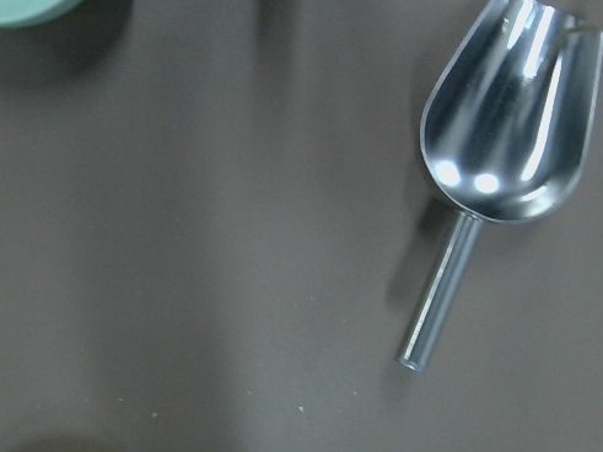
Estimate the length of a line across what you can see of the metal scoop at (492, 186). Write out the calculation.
Physical size ≈ 7.9 cm
Edges: (429, 170), (560, 203)
Apparent size = √((560 − 429)² + (203 − 170)²) = 135 px
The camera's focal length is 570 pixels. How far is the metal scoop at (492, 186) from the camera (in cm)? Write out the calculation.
Depth = focal length × physical size ÷ apparent size = 570 × 7.9 ÷ 135 = 33.4 cm
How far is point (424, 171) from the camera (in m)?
0.329
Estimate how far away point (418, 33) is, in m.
0.361
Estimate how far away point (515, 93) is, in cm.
34.7
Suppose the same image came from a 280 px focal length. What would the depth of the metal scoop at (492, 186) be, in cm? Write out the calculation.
Depth = focal length × physical size ÷ apparent size = 280 × 7.9 ÷ 135 = 16.4 cm
